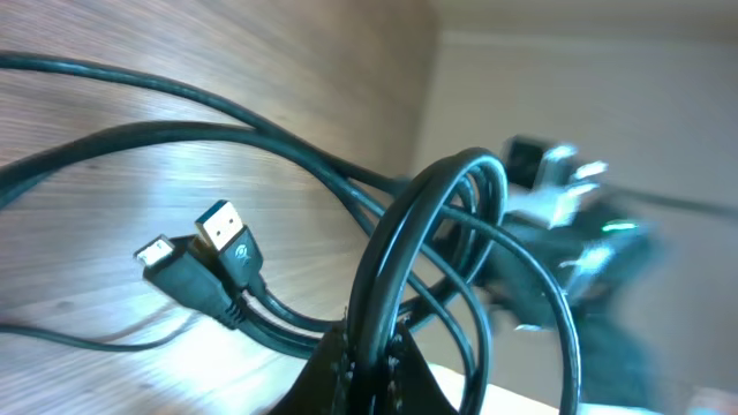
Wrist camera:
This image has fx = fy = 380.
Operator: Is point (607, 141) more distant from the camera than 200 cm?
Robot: nope
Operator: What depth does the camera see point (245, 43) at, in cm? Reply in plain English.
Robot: From where the picture was taken, point (245, 43) is about 35.5 cm away.
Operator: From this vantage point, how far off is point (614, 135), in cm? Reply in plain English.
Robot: Seen from the camera, point (614, 135) lies at a depth of 75.3 cm.
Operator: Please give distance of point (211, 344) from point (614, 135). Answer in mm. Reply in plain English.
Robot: The distance of point (211, 344) from point (614, 135) is about 810 mm.
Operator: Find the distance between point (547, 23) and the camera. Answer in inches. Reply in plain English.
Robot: The estimated depth of point (547, 23) from the camera is 29.1 in.
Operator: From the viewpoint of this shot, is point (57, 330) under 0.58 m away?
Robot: yep
